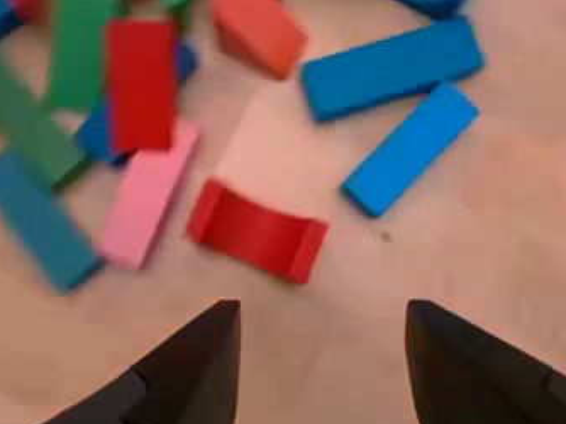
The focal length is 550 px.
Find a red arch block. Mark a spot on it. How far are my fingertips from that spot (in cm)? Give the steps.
Where the fingertips would meet: at (324, 318), depth ≈ 10.9 cm
Red arch block: at (260, 231), depth ≈ 26.4 cm
Forward = object depth - fingertip depth = 26.4 - 10.9 = 15.5 cm
Right of the fingertips ≈ -1.6 cm
Down from the fingertips ≈ -1.5 cm
Total distance = √(forward² + right² + down²) = √(15.5² + (-1.6)² + (-1.5)²) = 15.7 cm
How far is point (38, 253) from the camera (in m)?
0.262
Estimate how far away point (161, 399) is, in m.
0.066
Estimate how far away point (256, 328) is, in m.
0.274
